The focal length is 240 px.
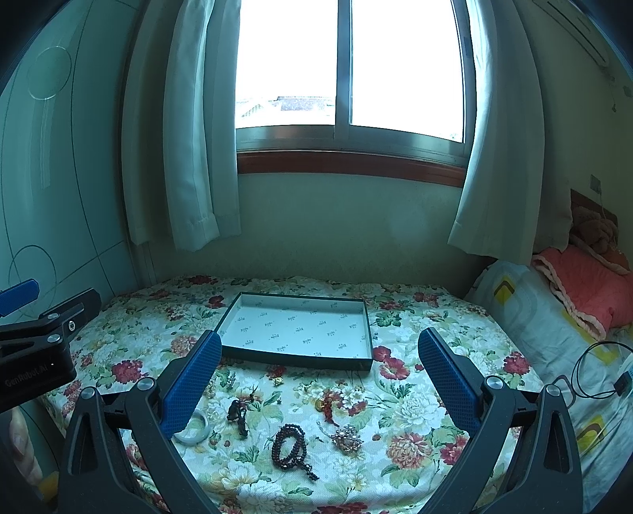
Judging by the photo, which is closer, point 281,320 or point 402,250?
point 281,320

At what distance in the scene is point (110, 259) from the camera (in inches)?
25.55

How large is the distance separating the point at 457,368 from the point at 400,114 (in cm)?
92.3

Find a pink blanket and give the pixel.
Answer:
(573, 292)

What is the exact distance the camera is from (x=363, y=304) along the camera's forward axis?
603 millimetres

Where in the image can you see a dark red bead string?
(290, 442)

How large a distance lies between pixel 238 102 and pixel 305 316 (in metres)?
0.811

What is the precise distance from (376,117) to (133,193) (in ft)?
2.902

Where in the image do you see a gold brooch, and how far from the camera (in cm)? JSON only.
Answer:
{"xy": [347, 435], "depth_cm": 30.4}

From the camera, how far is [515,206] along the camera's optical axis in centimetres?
54.0

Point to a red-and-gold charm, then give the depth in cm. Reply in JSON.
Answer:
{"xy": [326, 407], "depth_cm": 34.8}

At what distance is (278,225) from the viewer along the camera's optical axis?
788 mm

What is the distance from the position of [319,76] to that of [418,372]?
95.5 cm

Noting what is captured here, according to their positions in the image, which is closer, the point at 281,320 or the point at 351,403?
the point at 351,403

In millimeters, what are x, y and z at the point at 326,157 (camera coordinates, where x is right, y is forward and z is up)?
(22, 698, 331)

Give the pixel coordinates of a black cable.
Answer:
[594,372]

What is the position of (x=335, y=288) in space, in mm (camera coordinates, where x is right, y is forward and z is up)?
(51, 743, -72)

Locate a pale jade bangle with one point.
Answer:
[196,428]

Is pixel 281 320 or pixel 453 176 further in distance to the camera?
pixel 453 176

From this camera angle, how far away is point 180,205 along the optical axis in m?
0.554

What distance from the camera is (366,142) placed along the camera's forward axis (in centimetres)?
77.5

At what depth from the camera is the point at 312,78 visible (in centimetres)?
69.1

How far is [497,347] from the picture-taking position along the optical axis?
44.9 centimetres
